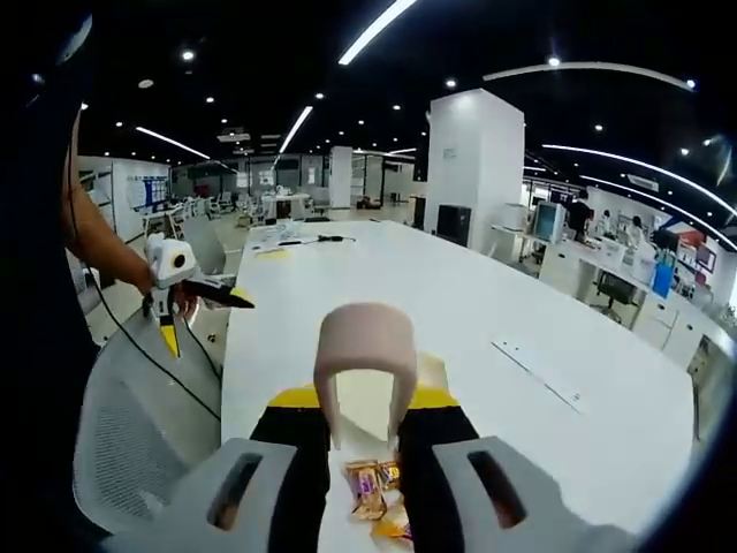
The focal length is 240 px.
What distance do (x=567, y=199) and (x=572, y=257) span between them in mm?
3150

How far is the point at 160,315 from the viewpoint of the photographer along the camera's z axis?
0.262 m

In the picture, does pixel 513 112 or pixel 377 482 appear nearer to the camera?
pixel 377 482

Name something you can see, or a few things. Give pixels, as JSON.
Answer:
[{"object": "mesh chair", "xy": [127, 426]}, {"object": "snacks", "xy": [374, 490]}]

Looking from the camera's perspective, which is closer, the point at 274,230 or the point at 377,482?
the point at 377,482

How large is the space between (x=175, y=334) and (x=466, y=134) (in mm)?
3397

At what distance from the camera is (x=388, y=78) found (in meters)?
2.669

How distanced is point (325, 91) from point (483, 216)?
3.203m

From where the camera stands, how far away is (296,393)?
3.61 inches

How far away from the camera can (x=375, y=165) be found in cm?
620.8

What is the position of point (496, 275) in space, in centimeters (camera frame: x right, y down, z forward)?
(56.6, -1.5, 94.3)

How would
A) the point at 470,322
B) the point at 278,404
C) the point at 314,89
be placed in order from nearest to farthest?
the point at 278,404
the point at 470,322
the point at 314,89

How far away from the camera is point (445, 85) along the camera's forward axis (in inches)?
97.35

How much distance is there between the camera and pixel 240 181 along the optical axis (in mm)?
6253

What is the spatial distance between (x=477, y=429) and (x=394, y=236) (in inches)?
51.57

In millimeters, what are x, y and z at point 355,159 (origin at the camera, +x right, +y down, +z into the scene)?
(-282, -3356, 6253)

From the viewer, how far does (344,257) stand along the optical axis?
1075mm

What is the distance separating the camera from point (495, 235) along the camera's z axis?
298.3 cm
